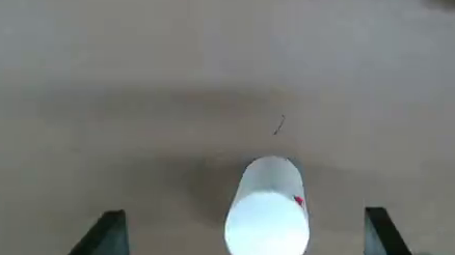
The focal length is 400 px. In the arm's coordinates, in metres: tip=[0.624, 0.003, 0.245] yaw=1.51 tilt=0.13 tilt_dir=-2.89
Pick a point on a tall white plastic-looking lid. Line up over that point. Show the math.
Tall white plastic-looking lid: at (267, 232)
Going straight down, the gripper lands at: (273, 129)
Gap right in the picture ≈ 0.000 m
Gap up in the picture ≈ -0.056 m
Picture right, in the arm's axes = (cos(yaw), sin(yaw)) = (cos(1.51), sin(1.51)) = (0.061, 0.998)
Picture up, in the arm's axes = (-sin(yaw), cos(yaw)) = (-0.998, 0.061)
Move = gap right × picture right + gap up × picture up = 0.000 × (0.061, 0.998) + (-0.056) × (-0.998, 0.061) = (0.056, -0.003) m
New position = tip + move = (0.624, 0.003) + (0.056, -0.003) = (0.680, 0.000) m
Length of the move = √(0.056² + (-0.003)²) = 0.056 m
Lined up before the move (within 0.02 m)? 0.056 ≥ 0.02, so no
